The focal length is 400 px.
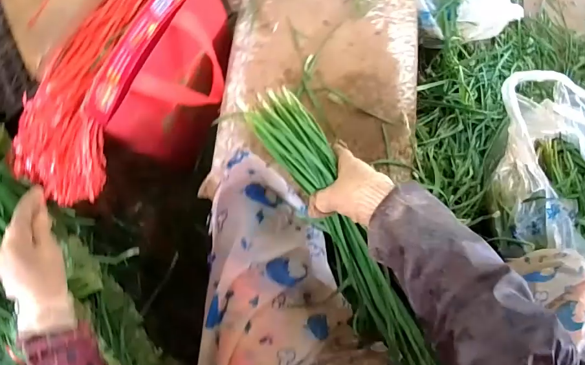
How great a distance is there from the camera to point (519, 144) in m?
0.540

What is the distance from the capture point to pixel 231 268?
462 millimetres

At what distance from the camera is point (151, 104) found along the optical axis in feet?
1.839

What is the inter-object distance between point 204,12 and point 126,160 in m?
0.494

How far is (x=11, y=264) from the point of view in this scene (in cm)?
30.4

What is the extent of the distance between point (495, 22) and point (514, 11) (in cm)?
5.1

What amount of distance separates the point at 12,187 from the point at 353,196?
19.85 inches

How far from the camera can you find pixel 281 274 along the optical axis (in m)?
0.474

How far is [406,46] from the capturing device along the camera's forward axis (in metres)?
0.643

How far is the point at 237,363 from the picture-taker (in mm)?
419

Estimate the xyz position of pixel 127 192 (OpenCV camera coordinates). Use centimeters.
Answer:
(-40.3, 2.6, 91.1)

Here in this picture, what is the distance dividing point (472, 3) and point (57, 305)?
2.804 ft

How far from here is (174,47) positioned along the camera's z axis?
0.554 m

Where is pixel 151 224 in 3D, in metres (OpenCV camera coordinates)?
(-0.323, 0.098, 0.872)

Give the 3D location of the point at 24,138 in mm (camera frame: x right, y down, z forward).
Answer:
(-377, -60, 465)

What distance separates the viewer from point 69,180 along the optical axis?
474 mm

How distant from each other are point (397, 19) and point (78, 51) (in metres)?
0.536

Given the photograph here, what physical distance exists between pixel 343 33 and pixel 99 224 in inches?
28.52
